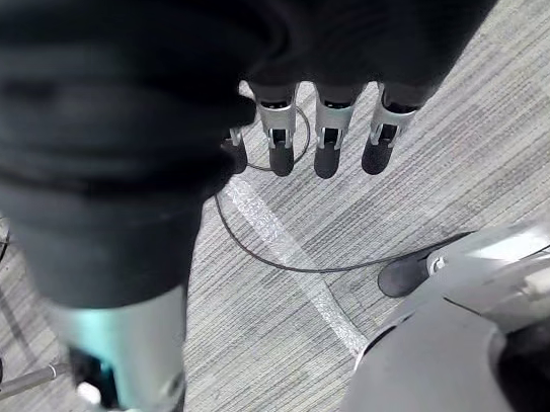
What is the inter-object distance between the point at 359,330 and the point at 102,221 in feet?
1.931

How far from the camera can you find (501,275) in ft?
0.261

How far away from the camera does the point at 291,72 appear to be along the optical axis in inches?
3.19

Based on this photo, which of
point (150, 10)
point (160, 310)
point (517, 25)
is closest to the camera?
point (150, 10)

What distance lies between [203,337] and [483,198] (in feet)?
2.002

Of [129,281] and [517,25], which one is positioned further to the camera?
[517,25]

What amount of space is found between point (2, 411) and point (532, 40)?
1582 mm

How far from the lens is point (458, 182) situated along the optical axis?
524 millimetres

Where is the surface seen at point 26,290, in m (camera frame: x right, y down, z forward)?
(-0.703, 0.239, 0.855)

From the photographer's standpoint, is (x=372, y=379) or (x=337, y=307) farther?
(x=337, y=307)

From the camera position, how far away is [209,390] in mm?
644

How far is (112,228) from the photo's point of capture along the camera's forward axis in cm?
5.3

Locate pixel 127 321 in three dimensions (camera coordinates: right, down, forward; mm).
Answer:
(-30, 24, 62)

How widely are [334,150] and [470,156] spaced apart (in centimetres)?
46.2

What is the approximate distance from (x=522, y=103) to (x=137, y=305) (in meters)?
0.646

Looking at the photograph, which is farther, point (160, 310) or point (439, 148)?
point (439, 148)

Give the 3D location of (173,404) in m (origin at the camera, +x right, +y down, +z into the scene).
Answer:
(-0.026, 0.050, 0.074)

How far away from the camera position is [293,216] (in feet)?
2.015

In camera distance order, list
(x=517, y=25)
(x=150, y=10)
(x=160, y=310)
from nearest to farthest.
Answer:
(x=150, y=10) < (x=160, y=310) < (x=517, y=25)

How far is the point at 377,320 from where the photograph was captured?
0.551 m

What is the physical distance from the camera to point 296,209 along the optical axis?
613 millimetres

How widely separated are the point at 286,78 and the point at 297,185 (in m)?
0.533

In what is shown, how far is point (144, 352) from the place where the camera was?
0.214 feet
